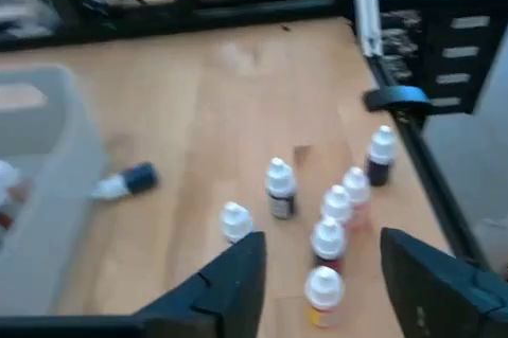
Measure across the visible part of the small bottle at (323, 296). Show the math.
Physical span ≈ 1.8 cm
Endpoints: (305, 293), (341, 300)
Span in pixels = √((341 - 305)² + (300 - 293)²) = 37 px
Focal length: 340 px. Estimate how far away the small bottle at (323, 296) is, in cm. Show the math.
Depth = focal length × physical span / span in pixels = 340 × 1.8 / 37 = 16.5 cm
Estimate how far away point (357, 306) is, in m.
0.199
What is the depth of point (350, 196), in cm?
20.6
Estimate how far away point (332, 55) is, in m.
0.394
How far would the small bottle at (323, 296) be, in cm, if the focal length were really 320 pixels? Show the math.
Depth = focal length × physical span / span in pixels = 320 × 1.8 / 37 = 15.6 cm
